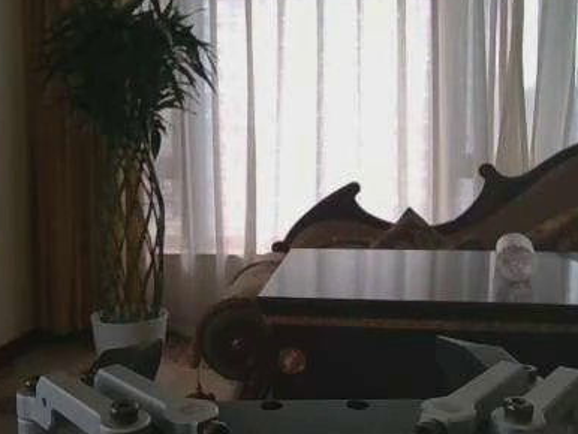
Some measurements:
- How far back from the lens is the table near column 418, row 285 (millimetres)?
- Close to 933 mm.
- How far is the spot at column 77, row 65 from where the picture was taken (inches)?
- The spot at column 77, row 65 sits about 89 in away.
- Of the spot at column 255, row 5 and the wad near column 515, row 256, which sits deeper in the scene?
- The spot at column 255, row 5 is the farther one.
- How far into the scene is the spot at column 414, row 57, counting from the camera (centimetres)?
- Around 296 cm.
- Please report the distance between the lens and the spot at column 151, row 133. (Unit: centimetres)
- The spot at column 151, row 133 sits about 255 cm away.
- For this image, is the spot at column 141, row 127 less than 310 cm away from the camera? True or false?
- True.
